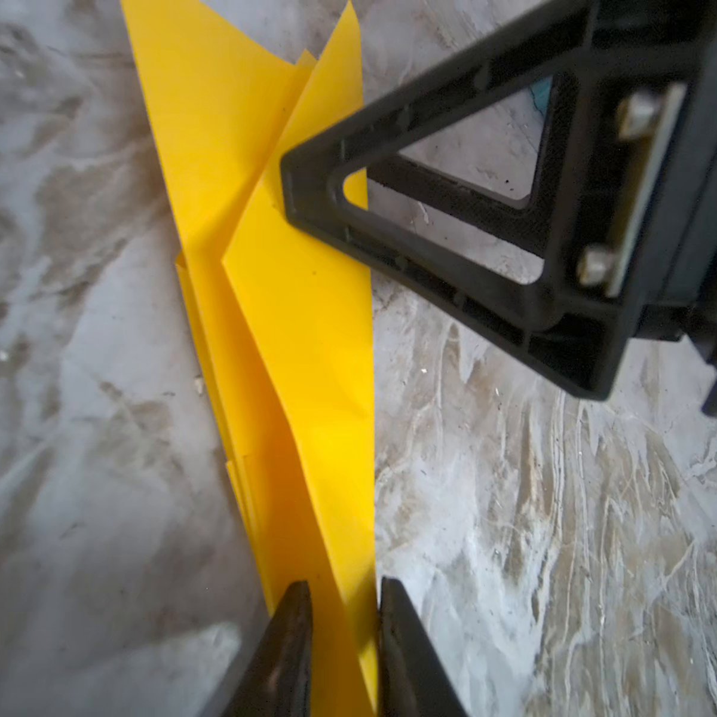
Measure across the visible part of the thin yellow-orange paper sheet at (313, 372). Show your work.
Real size ≈ 15.2 cm
Edges: (244, 36), (376, 678)
Apparent size = √((376 − 244)² + (678 − 36)²) = 655 px
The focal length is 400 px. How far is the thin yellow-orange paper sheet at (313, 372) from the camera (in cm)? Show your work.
Depth = focal length × real size ÷ apparent size = 400 × 15.2 ÷ 655 = 9.3 cm
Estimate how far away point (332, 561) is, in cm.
8.8
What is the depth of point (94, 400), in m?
0.083
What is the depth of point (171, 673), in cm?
8.1
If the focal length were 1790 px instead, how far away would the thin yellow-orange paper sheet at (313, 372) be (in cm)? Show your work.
Depth = focal length × real size ÷ apparent size = 1790 × 15.2 ÷ 655 = 41.5 cm
